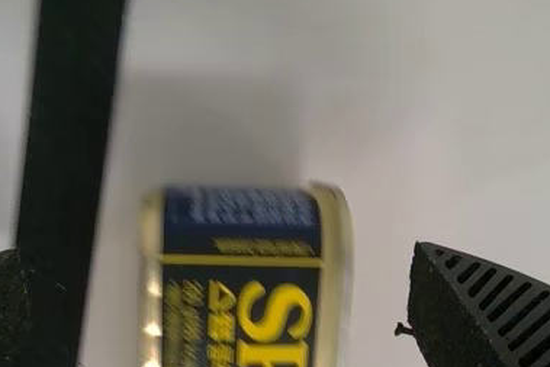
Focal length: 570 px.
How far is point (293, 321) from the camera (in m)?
0.131
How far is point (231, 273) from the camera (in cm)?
12.6
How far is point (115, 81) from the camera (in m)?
0.165
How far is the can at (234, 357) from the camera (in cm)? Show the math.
Real size ≈ 4.7 cm
Edge pixels: (141, 357), (343, 359)
Size in pixels = sqrt((343 - 141)^2 + (359 - 357)^2) = 202 px
Depth = focal length * real size / size in pixels = 570 * 4.7 / 202 = 13.3 cm
